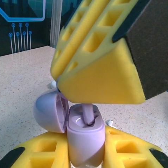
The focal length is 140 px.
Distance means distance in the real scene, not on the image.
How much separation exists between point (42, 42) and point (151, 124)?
2.261 ft

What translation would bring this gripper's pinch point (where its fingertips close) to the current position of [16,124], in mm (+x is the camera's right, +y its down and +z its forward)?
(-157, 60, 220)

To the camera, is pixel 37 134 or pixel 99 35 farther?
pixel 37 134

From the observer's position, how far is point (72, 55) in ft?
0.261

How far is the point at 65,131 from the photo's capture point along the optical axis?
0.253ft

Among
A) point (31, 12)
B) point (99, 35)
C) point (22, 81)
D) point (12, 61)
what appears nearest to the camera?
point (99, 35)

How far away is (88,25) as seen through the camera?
0.077 metres

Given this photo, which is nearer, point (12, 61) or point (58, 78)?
point (58, 78)

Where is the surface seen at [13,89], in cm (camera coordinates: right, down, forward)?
(-21.7, 1.7, 41.8)

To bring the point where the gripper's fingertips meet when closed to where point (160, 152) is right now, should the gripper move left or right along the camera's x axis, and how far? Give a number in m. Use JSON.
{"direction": "right", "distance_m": 0.034}

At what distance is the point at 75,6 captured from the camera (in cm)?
71.7

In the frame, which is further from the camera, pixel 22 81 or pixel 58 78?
pixel 22 81

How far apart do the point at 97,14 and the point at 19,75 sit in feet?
1.566

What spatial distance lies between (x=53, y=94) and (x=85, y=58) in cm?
2.7

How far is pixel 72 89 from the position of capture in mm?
65

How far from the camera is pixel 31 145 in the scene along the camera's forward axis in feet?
0.223

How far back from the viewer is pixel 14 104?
1.198 feet

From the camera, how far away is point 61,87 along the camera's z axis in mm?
66

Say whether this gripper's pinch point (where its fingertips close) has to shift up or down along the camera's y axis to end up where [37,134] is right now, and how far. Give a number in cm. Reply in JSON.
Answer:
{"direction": "down", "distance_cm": 7.9}

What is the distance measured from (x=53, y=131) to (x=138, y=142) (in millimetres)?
45

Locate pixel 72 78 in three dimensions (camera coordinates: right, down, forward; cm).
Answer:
(-0.5, -0.2, 6.1)

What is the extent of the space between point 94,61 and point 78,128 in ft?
0.110

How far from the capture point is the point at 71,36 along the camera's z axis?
7.7 centimetres

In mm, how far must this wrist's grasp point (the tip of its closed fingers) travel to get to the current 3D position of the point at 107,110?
333

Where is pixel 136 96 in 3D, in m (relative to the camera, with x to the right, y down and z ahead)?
(0.023, 0.006, 0.060)

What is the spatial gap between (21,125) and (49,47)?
58.9 centimetres

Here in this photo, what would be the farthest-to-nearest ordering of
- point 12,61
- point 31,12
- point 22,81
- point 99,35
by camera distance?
point 31,12
point 12,61
point 22,81
point 99,35
